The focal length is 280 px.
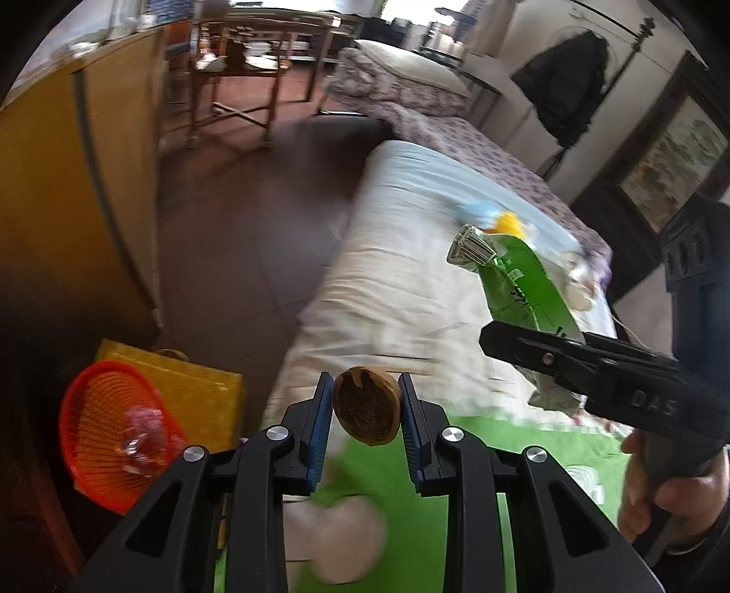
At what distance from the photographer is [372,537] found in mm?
109

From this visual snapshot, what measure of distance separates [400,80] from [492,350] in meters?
1.50

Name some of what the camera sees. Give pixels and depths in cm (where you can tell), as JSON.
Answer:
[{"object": "brown walnut half-shell", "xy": [366, 407], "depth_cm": 11.1}, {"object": "white paper cup", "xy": [580, 283], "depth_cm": 33.0}, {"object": "carton", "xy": [524, 292], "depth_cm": 14.6}, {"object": "red mesh basket", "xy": [114, 429]}, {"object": "wooden cabinet", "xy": [68, 205]}, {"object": "yellow bag", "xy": [191, 383], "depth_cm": 45.0}]

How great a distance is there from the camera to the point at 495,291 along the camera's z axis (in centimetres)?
14.9

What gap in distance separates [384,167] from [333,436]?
38.0 centimetres

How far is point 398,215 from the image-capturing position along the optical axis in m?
0.31

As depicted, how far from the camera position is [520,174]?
3.810 feet

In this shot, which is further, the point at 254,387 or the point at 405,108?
the point at 405,108

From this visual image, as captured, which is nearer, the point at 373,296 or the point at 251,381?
the point at 373,296

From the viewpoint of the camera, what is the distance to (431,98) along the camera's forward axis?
47.01 inches

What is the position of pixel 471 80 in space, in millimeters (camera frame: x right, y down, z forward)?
(740, -1603, 1363)

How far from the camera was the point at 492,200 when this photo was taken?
41.0 cm

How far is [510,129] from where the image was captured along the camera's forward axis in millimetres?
1386

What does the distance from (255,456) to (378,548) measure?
0.10 m

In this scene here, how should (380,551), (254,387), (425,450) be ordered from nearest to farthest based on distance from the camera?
(425,450) → (380,551) → (254,387)

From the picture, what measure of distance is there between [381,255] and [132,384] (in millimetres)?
411

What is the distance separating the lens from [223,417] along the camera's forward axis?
0.44m

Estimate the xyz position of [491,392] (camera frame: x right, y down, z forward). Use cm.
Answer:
(9.9, 6.5, 20.0)
